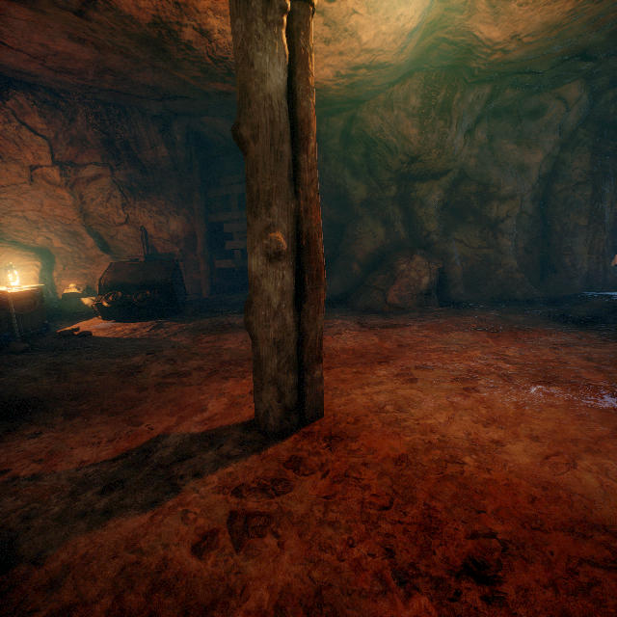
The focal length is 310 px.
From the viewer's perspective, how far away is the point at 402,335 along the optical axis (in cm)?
472

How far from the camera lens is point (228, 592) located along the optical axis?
4.04ft

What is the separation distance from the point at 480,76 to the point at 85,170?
10.00 meters

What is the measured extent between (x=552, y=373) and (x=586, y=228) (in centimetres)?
821

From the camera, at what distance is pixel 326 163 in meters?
8.32

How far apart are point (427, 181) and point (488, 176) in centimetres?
154

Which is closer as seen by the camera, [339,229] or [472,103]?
[472,103]

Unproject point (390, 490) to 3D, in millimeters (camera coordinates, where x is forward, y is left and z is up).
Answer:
(1710, -457, -1007)

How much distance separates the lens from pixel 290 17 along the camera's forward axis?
1959mm

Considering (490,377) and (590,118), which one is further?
(590,118)

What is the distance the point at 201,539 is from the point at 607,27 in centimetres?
809

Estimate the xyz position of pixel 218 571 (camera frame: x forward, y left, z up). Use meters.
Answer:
(1.29, 0.38, -1.10)

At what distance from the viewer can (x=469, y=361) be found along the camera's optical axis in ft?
11.6

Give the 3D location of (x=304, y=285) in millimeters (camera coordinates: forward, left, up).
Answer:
(2232, 31, 164)

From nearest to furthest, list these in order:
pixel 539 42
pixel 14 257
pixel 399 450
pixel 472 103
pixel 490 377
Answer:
1. pixel 399 450
2. pixel 490 377
3. pixel 539 42
4. pixel 472 103
5. pixel 14 257

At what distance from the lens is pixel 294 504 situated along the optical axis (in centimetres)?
164

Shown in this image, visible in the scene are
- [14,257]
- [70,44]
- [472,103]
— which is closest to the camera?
[70,44]

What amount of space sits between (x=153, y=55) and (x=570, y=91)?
877 cm

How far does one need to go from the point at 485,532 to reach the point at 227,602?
1.17 m

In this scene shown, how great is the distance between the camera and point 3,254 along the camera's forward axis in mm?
7387

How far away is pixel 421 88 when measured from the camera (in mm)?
6445

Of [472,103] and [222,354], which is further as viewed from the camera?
[472,103]

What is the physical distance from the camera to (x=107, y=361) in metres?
3.93
